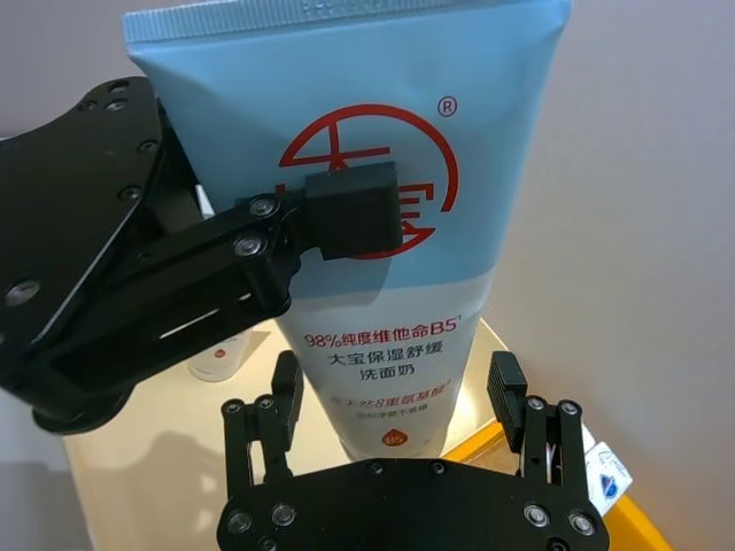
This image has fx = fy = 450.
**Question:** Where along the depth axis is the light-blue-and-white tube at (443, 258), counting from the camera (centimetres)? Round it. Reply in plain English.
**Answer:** The light-blue-and-white tube at (443, 258) appears at a camera distance of 11 cm.

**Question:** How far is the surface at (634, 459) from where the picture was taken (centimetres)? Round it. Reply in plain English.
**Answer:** From the viewpoint of this photo, the surface at (634, 459) is 36 cm away.

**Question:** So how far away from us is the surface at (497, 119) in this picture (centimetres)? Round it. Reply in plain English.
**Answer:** Looking through the camera, the surface at (497, 119) is about 9 cm away.

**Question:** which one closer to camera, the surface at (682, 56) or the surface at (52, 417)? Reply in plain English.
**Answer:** Depth-wise, of the surface at (682, 56) and the surface at (52, 417), the nearer is the surface at (52, 417).

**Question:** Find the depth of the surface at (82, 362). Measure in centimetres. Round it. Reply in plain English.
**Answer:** The distance from the camera to the surface at (82, 362) is 8 cm.

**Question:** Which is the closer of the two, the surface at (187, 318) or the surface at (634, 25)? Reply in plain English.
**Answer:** Of the surface at (634, 25) and the surface at (187, 318), the one nearer the lens is the surface at (187, 318).

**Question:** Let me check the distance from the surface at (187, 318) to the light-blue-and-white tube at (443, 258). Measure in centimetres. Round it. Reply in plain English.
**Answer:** The distance from the surface at (187, 318) to the light-blue-and-white tube at (443, 258) is 6 cm.

